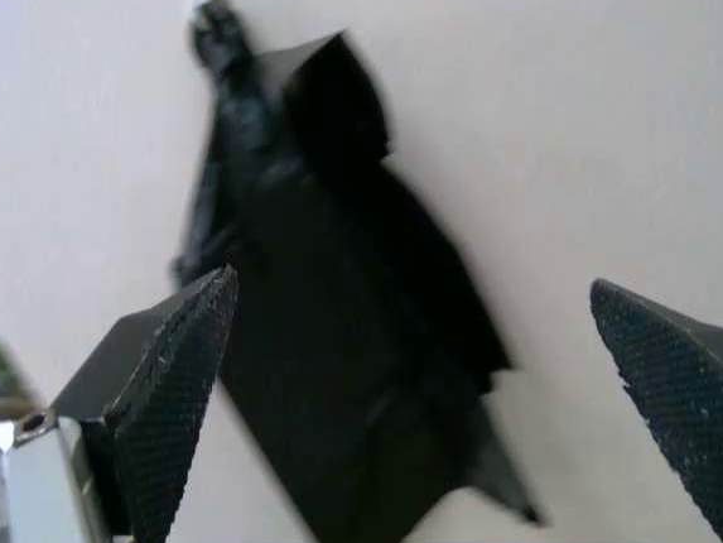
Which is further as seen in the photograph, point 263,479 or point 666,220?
point 263,479

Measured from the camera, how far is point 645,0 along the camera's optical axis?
35.3cm

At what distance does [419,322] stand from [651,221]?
9.17 inches

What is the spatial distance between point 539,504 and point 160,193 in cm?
53.9

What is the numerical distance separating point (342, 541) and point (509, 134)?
38.8 centimetres

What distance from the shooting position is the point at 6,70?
512 mm

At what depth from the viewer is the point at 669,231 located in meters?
0.39

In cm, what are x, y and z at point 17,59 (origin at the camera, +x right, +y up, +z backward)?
(-42.8, 19.7, -50.5)

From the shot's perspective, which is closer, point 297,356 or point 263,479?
point 297,356

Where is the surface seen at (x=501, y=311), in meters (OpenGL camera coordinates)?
(0.151, -0.033, -0.443)

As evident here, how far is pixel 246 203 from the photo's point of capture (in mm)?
428

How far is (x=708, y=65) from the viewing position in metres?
0.35

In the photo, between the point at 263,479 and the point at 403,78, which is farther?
the point at 263,479

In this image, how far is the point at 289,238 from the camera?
432 mm

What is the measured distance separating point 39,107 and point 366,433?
0.51 meters

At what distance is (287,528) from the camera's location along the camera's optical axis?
0.59m

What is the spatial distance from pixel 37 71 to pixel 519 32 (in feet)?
1.84

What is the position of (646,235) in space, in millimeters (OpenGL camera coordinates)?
(276, 26, -394)

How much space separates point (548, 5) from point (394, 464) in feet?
1.30

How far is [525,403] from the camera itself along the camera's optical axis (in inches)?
18.15

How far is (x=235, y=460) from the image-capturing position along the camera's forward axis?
1.905 feet
